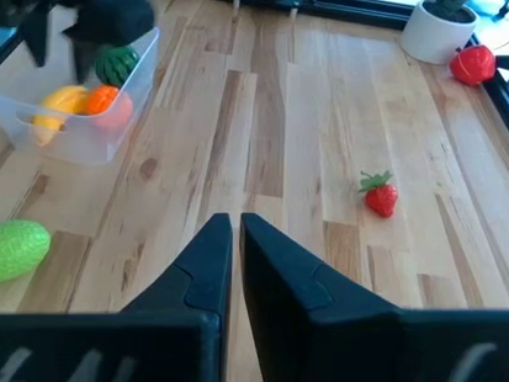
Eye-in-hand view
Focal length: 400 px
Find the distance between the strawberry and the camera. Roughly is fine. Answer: approximately 43cm
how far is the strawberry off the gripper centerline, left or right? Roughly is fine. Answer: right 19cm
